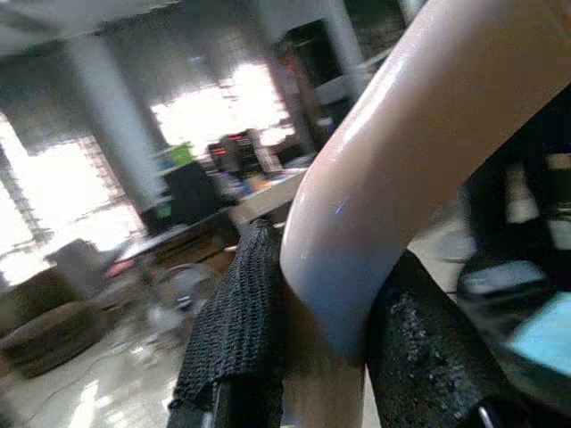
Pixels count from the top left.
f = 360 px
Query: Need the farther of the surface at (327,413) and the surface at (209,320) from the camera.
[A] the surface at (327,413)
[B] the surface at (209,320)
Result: [A] the surface at (327,413)
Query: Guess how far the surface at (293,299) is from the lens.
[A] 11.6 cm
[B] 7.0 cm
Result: [B] 7.0 cm
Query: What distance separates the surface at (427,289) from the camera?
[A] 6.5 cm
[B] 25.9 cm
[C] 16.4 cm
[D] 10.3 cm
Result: [A] 6.5 cm
